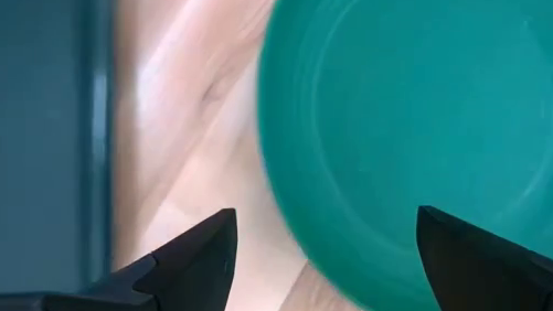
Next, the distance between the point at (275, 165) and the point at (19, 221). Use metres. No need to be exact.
0.13 m
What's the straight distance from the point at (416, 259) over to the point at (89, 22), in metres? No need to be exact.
0.21 m
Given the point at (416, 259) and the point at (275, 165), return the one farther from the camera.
The point at (416, 259)
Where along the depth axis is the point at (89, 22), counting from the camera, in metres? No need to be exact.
0.18 m
